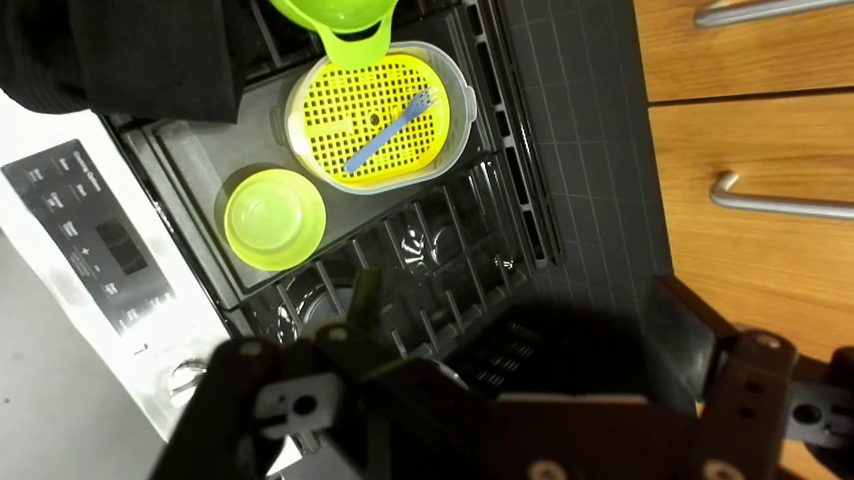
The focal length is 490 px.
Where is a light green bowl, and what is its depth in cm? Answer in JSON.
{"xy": [274, 219], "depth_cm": 60.8}
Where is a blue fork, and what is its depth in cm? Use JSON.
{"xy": [387, 137], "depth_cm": 65.7}
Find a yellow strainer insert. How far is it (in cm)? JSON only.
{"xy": [327, 143], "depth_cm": 61.2}
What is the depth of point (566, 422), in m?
0.090
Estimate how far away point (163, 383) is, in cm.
61.9
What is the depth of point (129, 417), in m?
1.449
